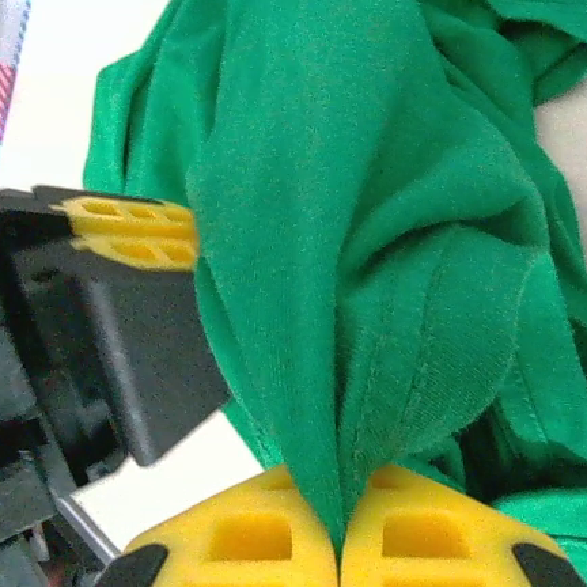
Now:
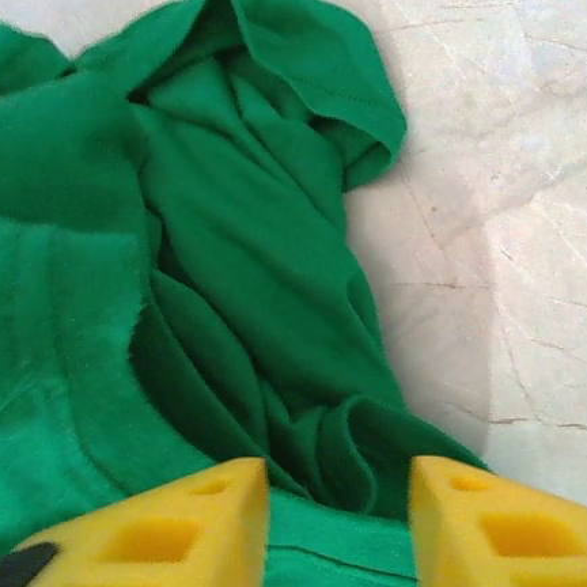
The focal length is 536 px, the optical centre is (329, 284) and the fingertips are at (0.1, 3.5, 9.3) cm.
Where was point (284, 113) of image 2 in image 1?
[471, 24]
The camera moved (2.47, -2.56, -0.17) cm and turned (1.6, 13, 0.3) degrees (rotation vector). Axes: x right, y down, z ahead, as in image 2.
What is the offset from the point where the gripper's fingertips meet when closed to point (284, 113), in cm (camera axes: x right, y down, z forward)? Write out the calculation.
Match in image 1: (471, 24)
Lens distortion: small
With the camera's turn undone = (471, 24) rotated by (-1.6, -13, -0.3) degrees = (344, 50)
Shift in y = 50 − 113 = -63 px
Pixels from centre = 50 − 284 = -234 px
Depth = (focal length × move down − pixels from centre × move ahead) / shift = (536 × (-2.56) − (-234) × (-0.17)) / (-63) = (-1372.16 − 39.78) / (-63) = -1411.94 / (-63) = 22.4 cm
Right of the camera = (x − centre x) × depth / focal length = (284 − 329) × 22.4 / 536 = -1.9 cm
Down from the camera = (y − centre y) × depth / focal length = (113 − 284) × 22.4 / 536 = -7.1 cm
From the fingertips = (right, down, depth) − fingertips = (-1.9, -7.1, 22.4) − (0.1, 3.5, 9.3) = (-2.0, -10.6, 13.1) cm
Between the fingers? no
